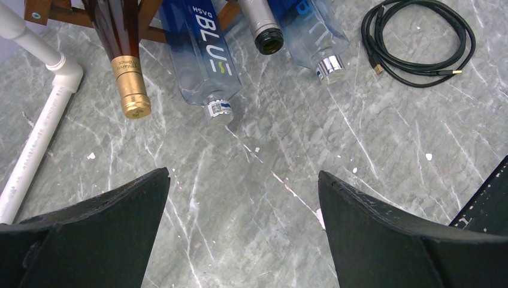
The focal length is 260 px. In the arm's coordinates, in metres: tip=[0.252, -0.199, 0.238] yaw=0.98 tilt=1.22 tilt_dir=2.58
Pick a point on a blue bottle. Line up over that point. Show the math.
Blue bottle: pixel (316, 41)
Spot straight below the gripper: (260, 210)
Error right in the image ≈ 0.074 m
Error up in the image ≈ 0.194 m
Image right, in the arm's axes = (cos(yaw), sin(yaw)) = (cos(0.98), sin(0.98)) = (0.557, 0.830)
Image up, in the arm's axes = (-sin(yaw), cos(yaw)) = (-0.830, 0.557)
Move = error right × image right + error up × image up = 0.074 × (0.557, 0.830) + 0.194 × (-0.830, 0.557) = (-0.120, 0.169) m
Goal = tip + move = (0.252, -0.199) + (-0.120, 0.169) = (0.132, -0.030) m
Distance to move = √((-0.120)² + 0.169²) = 0.207 m
Lined up before moving (within 0.02 m)? 0.207 ≥ 0.02, so no
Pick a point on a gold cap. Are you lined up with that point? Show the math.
Gold cap: pixel (126, 64)
Spot straight below the gripper: (260, 210)
Error right in the image ≈ -0.136 m
Error up in the image ≈ 0.135 m
Image right, in the arm's axes = (cos(yaw), sin(yaw)) = (cos(0.98), sin(0.98)) = (0.557, 0.830)
Image up, in the arm's axes = (-sin(yaw), cos(yaw)) = (-0.830, 0.557)
Move = error right × image right + error up × image up = -0.136 × (0.557, 0.830) + 0.135 × (-0.830, 0.557) = (-0.188, -0.038) m
Goal = tip + move = (0.252, -0.199) + (-0.188, -0.038) = (0.064, -0.237) m
Distance to move = √((-0.188)² + (-0.038)²) = 0.192 m
Lined up (within 0.02 m)? 0.192 ≥ 0.02, so no
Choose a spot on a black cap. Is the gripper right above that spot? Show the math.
Black cap: pixel (269, 41)
Spot straight below the gripper: (260, 210)
Error right in the image ≈ 0.015 m
Error up in the image ≈ 0.146 m
Image right, in the arm's axes = (cos(yaw), sin(yaw)) = (cos(0.98), sin(0.98)) = (0.557, 0.830)
Image up, in the arm's axes = (-sin(yaw), cos(yaw)) = (-0.830, 0.557)
Move = error right × image right + error up × image up = 0.015 × (0.557, 0.830) + 0.146 × (-0.830, 0.557) = (-0.113, 0.094) m
Goal = tip + move = (0.252, -0.199) + (-0.113, 0.094) = (0.139, -0.105) m
Distance to move = √((-0.113)² + 0.094²) = 0.147 m
Lined up (within 0.02 m)? 0.147 ≥ 0.02, so no
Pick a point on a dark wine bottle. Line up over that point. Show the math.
Dark wine bottle: pixel (111, 13)
Spot straight below the gripper: (260, 210)
Error right in the image ≈ -0.158 m
Error up in the image ≈ 0.195 m
Image right, in the arm's axes = (cos(yaw), sin(yaw)) = (cos(0.98), sin(0.98)) = (0.557, 0.830)
Image up, in the arm's axes = (-sin(yaw), cos(yaw)) = (-0.830, 0.557)
Move = error right × image right + error up × image up = -0.158 × (0.557, 0.830) + 0.195 × (-0.830, 0.557) = (-0.250, -0.023) m
Goal = tip + move = (0.252, -0.199) + (-0.250, -0.023) = (0.002, -0.222) m
Distance to move = √((-0.250)² + (-0.023)²) = 0.251 m
Lined up before moving (within 0.02 m)? 0.251 ≥ 0.02, so no
